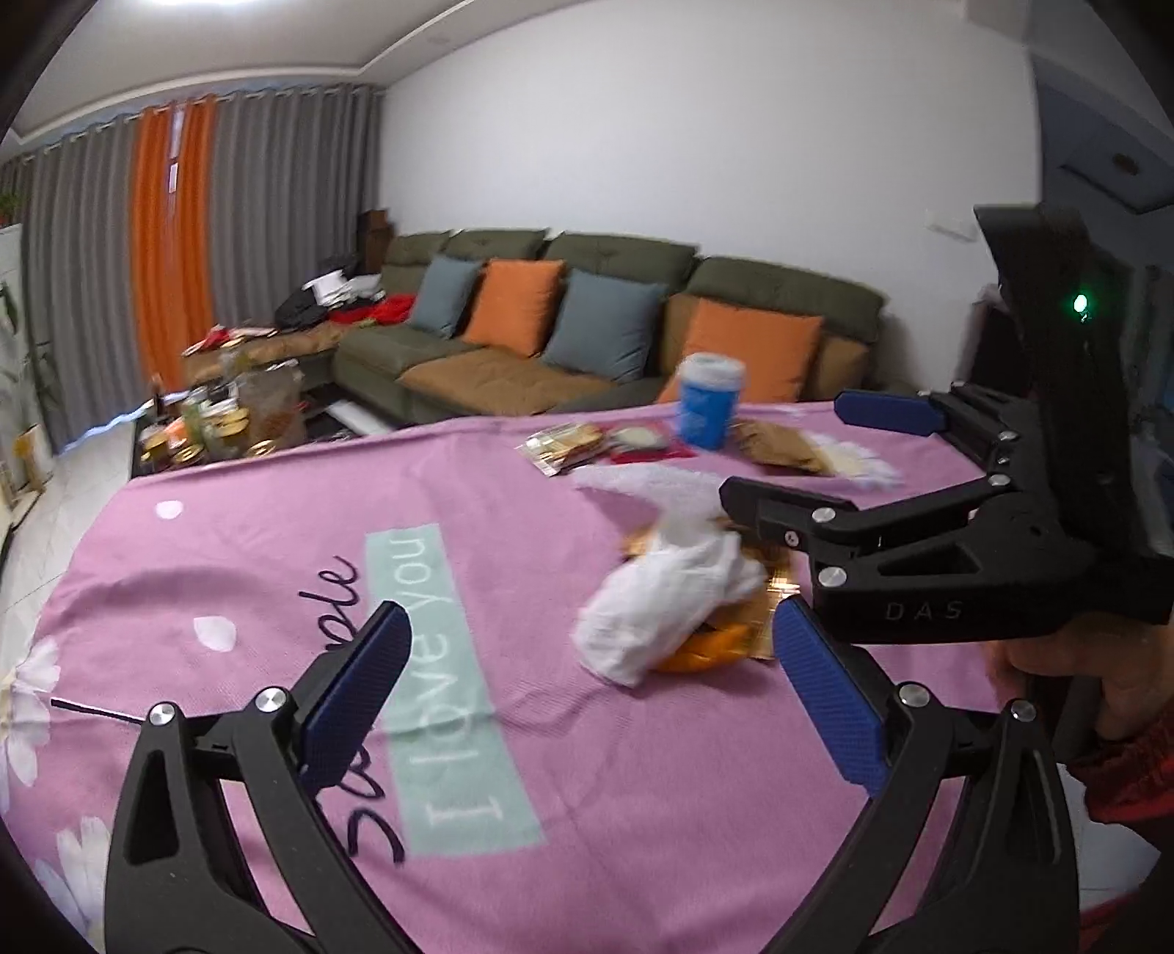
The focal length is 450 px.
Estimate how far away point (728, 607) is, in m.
0.20
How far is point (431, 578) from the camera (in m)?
0.23
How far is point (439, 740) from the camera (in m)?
0.15
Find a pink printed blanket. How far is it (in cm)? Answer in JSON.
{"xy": [519, 803], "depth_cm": 13.1}
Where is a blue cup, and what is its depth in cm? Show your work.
Pixel: (711, 379)
Endpoints: (679, 392), (735, 408)
Apparent size = sqrt((735 - 679)^2 + (408 - 392)^2) = 58 px
Actual size: about 5.0 cm
Distance from the camera = focal length * actual size / apparent size = 450 * 5.0 / 58 = 38.8 cm
